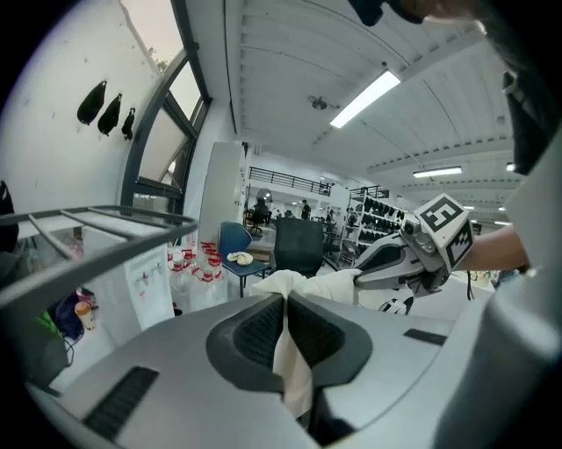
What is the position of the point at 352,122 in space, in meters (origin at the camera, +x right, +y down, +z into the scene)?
(1.226, -1.810, 1.806)

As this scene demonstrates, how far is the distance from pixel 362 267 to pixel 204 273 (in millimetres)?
947

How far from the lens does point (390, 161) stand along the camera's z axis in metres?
2.605

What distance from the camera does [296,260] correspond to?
121.1cm

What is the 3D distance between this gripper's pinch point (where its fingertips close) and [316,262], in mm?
1201

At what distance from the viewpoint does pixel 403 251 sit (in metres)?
0.163

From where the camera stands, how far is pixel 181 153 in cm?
136.1

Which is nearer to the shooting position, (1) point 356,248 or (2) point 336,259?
(1) point 356,248

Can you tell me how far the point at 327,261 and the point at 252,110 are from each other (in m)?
2.798

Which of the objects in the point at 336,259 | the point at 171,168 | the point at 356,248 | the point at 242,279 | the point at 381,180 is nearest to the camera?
the point at 242,279

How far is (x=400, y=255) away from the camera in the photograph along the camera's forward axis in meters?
0.165

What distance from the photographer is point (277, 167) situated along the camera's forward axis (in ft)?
20.904

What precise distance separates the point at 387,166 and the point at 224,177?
148.64 inches

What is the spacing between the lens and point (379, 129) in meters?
1.721

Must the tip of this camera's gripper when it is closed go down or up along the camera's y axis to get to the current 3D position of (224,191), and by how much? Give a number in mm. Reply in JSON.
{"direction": "up", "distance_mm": 500}

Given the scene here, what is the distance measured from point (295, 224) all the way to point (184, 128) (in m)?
1.710

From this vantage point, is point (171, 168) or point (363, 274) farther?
point (171, 168)

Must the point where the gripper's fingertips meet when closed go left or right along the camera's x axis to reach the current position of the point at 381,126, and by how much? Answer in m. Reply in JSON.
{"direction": "right", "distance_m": 1.695}

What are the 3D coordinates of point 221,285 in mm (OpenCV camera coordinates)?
(-453, 449, 898)

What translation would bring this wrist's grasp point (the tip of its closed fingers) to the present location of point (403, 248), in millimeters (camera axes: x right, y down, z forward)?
(184, -17, 56)

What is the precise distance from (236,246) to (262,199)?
11.082 feet

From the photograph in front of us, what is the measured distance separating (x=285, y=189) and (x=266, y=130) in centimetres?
367.0

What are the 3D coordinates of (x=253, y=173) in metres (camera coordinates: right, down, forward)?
(-1.433, -2.631, 6.277)

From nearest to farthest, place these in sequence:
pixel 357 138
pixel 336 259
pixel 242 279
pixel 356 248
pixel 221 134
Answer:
pixel 242 279, pixel 221 134, pixel 357 138, pixel 356 248, pixel 336 259

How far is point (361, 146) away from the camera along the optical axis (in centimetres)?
245.4

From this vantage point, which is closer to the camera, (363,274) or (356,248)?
(363,274)

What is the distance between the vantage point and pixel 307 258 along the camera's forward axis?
47.98 inches
